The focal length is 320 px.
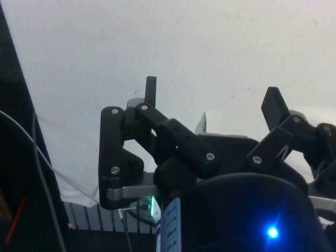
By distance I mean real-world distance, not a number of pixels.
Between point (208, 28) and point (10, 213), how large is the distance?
3.054 ft

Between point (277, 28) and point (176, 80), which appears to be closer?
point (277, 28)

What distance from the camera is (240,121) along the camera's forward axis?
69.9 centimetres

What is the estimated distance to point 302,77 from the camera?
0.617 metres

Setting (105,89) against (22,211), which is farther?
(22,211)

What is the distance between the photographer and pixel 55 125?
736mm

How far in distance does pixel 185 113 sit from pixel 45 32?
0.313 m

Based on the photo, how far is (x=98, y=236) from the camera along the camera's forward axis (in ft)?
3.521

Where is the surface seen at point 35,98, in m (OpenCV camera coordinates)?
(-0.282, -0.072, 0.682)

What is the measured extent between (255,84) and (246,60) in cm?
5.8

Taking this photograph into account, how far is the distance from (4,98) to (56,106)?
442 millimetres

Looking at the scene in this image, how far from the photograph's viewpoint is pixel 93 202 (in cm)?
94.5

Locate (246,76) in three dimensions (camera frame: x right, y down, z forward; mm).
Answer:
(150, -107, 620)

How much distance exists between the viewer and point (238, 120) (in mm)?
700

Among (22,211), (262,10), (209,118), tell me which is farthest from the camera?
(22,211)

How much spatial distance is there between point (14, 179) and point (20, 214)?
0.412ft

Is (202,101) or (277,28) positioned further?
(202,101)

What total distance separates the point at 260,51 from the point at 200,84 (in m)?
0.128

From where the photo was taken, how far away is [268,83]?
62.9 cm

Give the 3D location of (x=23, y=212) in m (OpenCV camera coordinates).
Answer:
(-0.510, 0.284, 1.133)

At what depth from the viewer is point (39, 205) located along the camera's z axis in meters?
1.147

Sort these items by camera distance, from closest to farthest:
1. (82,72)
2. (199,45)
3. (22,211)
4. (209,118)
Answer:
(199,45) < (82,72) < (209,118) < (22,211)

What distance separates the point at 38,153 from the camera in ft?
2.658
